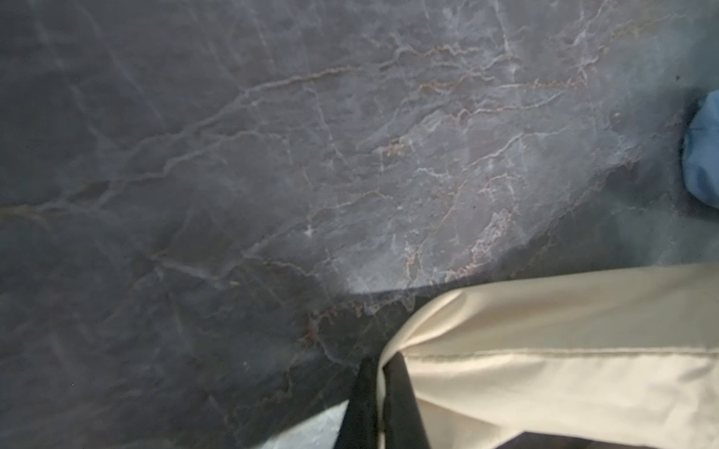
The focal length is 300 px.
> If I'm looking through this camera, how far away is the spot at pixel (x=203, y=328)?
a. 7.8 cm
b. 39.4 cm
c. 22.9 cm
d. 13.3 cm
a. 7.8 cm
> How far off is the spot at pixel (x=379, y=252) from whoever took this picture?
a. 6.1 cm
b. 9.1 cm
b. 9.1 cm
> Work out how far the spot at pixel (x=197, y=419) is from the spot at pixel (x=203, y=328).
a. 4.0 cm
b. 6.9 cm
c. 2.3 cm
c. 2.3 cm
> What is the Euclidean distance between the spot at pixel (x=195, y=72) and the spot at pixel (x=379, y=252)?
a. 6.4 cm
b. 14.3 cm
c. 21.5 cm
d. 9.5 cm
a. 6.4 cm
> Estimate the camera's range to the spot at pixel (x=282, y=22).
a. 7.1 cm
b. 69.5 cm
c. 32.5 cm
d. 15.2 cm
a. 7.1 cm
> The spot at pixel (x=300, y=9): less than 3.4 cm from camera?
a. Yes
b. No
b. No
